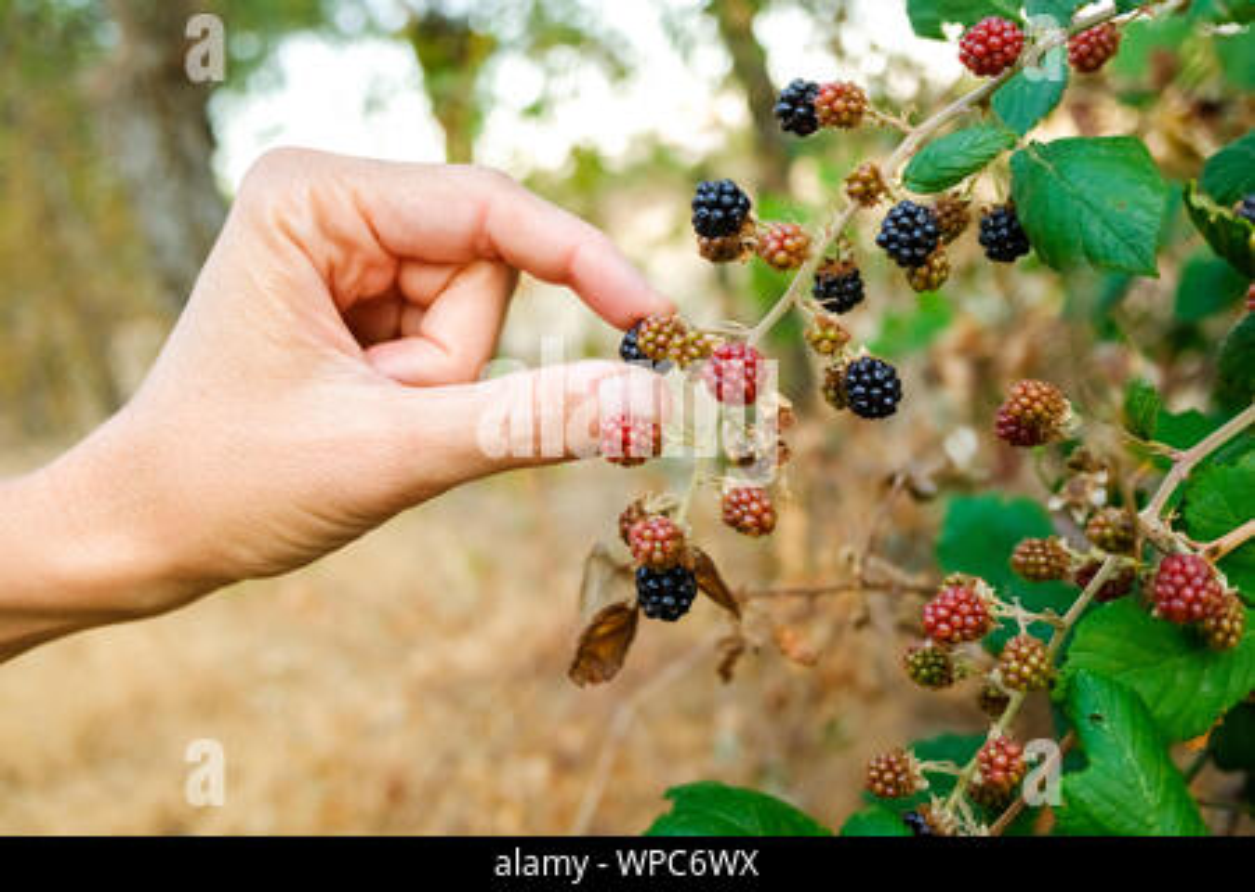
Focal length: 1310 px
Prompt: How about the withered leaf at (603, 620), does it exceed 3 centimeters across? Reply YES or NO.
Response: NO

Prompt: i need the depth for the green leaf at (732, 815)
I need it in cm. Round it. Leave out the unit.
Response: 35

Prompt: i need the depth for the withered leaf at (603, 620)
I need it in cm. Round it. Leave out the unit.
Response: 34

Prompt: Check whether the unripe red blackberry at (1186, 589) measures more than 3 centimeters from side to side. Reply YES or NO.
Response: NO

